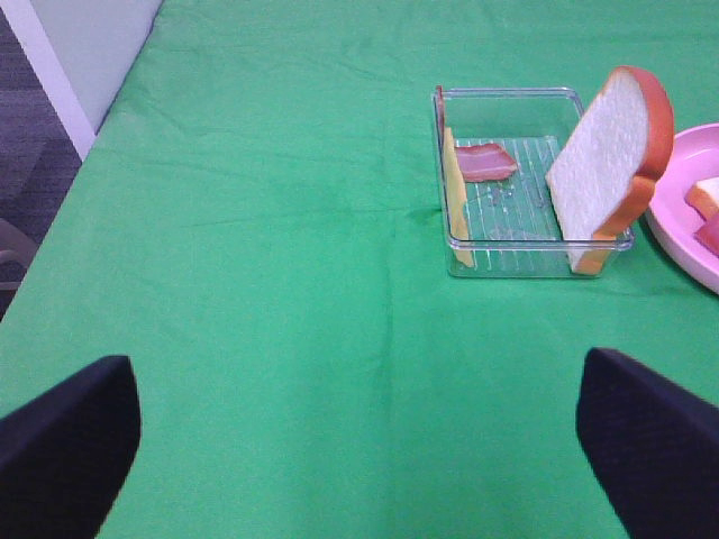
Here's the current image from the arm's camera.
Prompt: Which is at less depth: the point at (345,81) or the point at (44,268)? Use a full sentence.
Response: The nearer to the camera, of the point at (345,81) and the point at (44,268), is the point at (44,268).

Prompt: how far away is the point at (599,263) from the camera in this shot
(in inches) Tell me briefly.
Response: The point at (599,263) is at a depth of 16.4 in.

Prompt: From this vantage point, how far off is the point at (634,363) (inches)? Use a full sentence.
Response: From the lens, the point at (634,363) is about 4.3 in away.

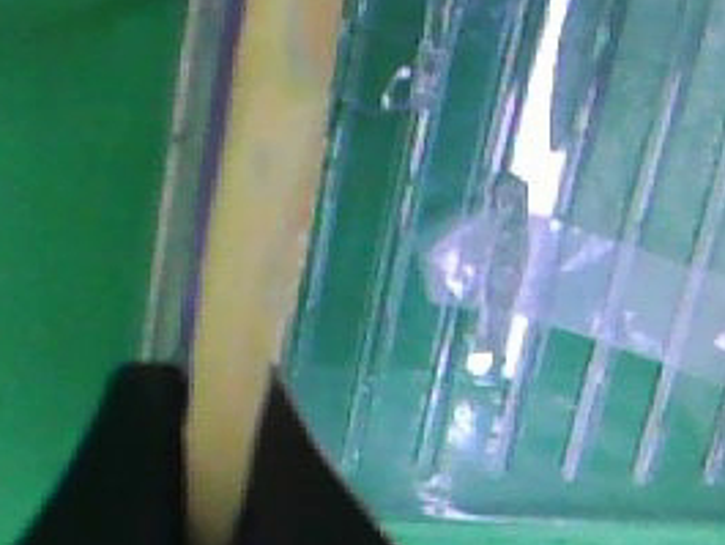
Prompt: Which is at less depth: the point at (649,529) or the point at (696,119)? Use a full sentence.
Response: The nearer to the camera, of the point at (649,529) and the point at (696,119), is the point at (696,119).

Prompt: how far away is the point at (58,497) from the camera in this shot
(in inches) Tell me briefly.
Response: The point at (58,497) is at a depth of 3.7 in.

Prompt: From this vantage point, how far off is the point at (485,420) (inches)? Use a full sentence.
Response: From the lens, the point at (485,420) is about 7.8 in away.

